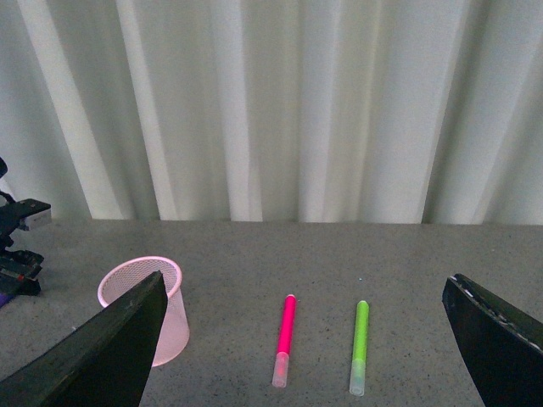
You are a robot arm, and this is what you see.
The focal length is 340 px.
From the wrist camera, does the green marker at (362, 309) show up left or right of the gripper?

right

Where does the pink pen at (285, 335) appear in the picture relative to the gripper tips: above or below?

below

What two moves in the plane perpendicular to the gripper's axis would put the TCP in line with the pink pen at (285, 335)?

right 1 centimetre and down 27 centimetres

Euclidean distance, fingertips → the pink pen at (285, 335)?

34 centimetres

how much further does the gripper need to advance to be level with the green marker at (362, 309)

24 centimetres

